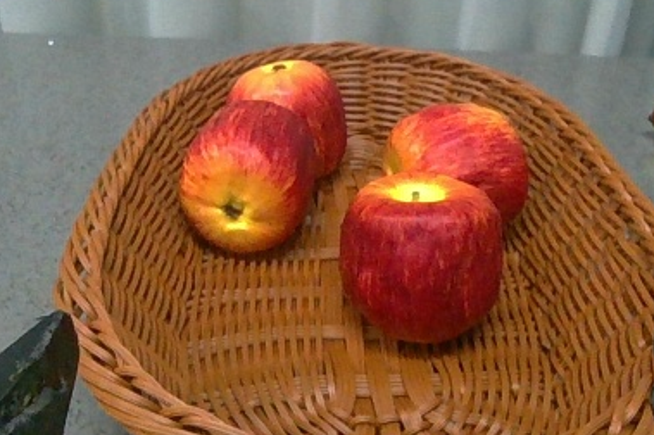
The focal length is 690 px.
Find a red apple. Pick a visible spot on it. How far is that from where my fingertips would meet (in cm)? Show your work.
Where the fingertips would meet: pixel (352, 323), depth ≈ 10.2 cm
Red apple: pixel (299, 85), depth ≈ 37.5 cm
Ahead = object depth − fingertip depth = 37.5 − 10.2 = 27.3 cm
Right of the fingertips ≈ -0.5 cm
Down from the fingertips ≈ -7.2 cm
Straight-line distance = √(ahead² + right² + down²) = √(27.3² + (-0.5)² + (-7.2)²) = 28.2 cm
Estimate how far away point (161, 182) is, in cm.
34.3
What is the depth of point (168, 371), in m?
0.262
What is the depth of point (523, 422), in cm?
25.9
